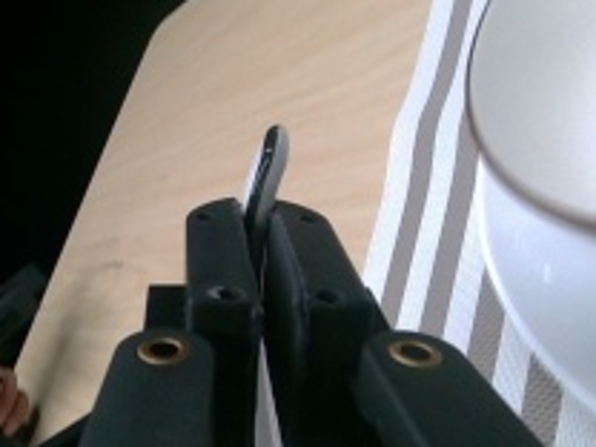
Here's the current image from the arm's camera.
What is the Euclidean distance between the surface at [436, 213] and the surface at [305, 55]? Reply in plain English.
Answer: 19.2 centimetres
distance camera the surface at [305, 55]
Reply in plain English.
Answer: That's 41.3 centimetres.
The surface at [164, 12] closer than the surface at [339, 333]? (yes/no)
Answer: No.
